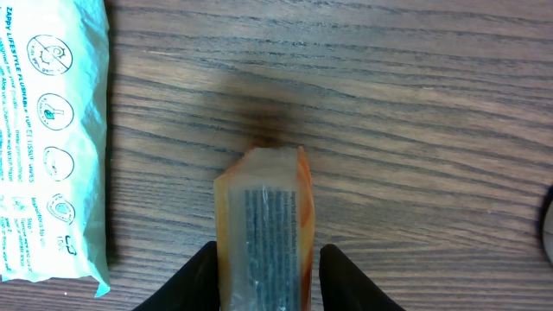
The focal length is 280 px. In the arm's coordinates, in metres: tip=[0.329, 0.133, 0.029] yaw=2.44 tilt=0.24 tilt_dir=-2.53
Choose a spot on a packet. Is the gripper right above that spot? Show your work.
Packet: pixel (263, 198)
Going straight down, the gripper lands at: (273, 257)
Error right in the image ≈ -0.004 m
Error up in the image ≈ 0.028 m
Image right, in the arm's axes = (cos(yaw), sin(yaw)) = (cos(2.44), sin(2.44)) = (-0.764, 0.645)
Image up, in the arm's axes = (-sin(yaw), cos(yaw)) = (-0.645, -0.764)
Move = error right × image right + error up × image up = -0.004 × (-0.764, 0.645) + 0.028 × (-0.645, -0.764) = (-0.015, -0.024) m
New position = tip + move = (0.329, 0.133) + (-0.015, -0.024) = (0.314, 0.109) m
Distance to move = √((-0.015)² + (-0.024)²) = 0.028 m
Lined up (within 0.02 m)? 0.028 ≥ 0.02, so no
